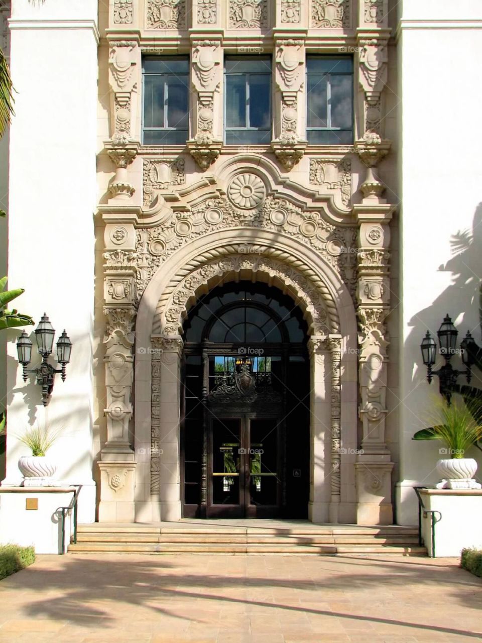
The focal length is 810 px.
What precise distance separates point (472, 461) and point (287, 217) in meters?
6.15

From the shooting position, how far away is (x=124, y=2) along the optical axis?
56.0 ft

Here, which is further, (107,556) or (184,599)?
(107,556)

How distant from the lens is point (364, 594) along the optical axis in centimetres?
1070

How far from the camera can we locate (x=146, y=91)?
17406 millimetres

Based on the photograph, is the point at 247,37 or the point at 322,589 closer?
the point at 322,589

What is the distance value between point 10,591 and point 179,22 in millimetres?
12043

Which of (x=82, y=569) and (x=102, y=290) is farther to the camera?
(x=102, y=290)

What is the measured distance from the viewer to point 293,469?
683 inches

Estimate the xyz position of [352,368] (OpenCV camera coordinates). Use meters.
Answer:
(2.25, 0.96, 16.28)

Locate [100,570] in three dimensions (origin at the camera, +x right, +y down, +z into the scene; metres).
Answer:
(-2.15, 3.80, 12.30)

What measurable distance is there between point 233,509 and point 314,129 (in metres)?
8.25

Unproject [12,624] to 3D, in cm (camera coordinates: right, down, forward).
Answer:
(-259, 343, 913)

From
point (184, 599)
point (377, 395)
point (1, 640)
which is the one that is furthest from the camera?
point (377, 395)

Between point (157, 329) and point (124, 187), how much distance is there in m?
3.01

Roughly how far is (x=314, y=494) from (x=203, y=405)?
3.06 m

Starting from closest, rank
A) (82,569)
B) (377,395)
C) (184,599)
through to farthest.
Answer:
(184,599) → (82,569) → (377,395)

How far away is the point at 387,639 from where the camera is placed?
8.57 metres

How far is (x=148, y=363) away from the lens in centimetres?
1636

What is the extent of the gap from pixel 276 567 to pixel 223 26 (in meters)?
11.1

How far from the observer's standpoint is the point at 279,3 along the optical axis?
17.0 m

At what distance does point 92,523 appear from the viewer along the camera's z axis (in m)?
15.4

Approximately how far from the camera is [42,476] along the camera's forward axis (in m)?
14.5
